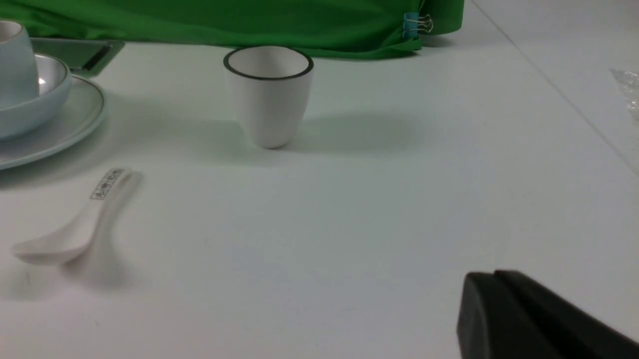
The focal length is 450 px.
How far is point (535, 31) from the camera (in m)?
0.77
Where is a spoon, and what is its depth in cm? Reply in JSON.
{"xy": [54, 248], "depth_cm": 30.1}
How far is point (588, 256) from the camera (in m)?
0.34
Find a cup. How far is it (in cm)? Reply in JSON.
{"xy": [278, 107], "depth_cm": 38.6}
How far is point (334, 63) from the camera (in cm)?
60.2
